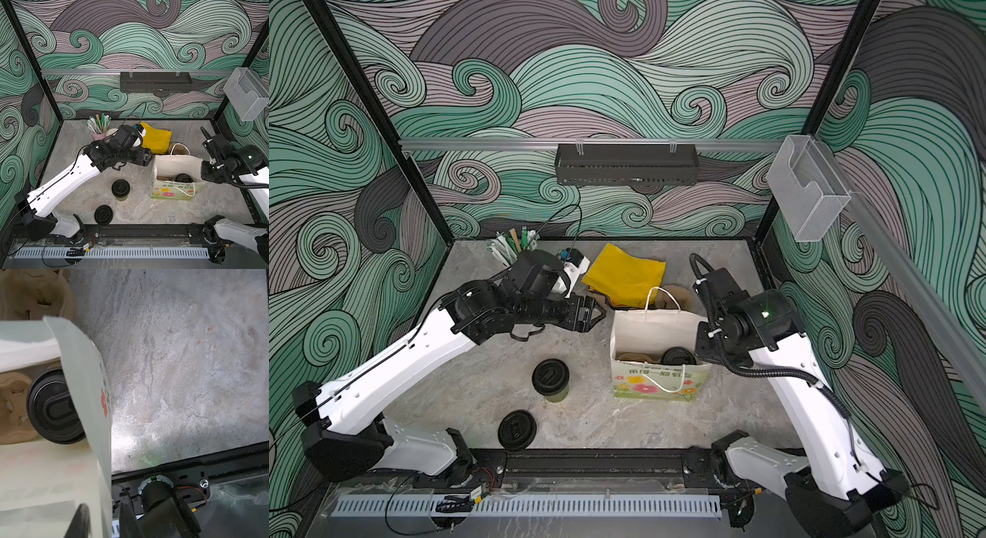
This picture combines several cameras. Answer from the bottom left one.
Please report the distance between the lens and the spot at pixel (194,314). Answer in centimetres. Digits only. 34.3
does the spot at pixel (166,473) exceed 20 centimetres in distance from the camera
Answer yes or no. Yes.
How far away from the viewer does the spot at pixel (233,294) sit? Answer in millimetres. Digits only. 350
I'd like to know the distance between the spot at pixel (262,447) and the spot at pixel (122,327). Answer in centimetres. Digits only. 33.6
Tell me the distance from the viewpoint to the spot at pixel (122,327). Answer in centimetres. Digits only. 32.5
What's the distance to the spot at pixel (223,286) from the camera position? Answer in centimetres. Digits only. 34.5
